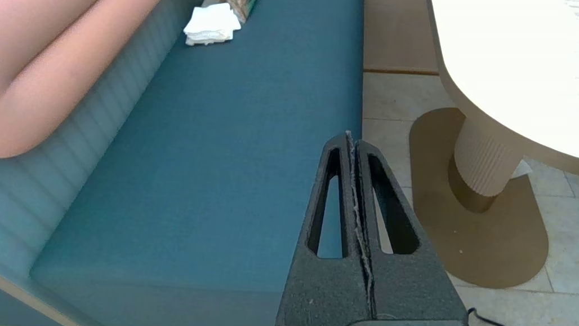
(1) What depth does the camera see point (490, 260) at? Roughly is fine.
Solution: 97 cm.
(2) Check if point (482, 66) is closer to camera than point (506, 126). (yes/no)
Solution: No.
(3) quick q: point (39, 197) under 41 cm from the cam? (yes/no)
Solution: No.
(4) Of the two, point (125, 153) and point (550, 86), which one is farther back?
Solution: Point (125, 153).
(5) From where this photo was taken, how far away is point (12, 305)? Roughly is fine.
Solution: 77 cm.
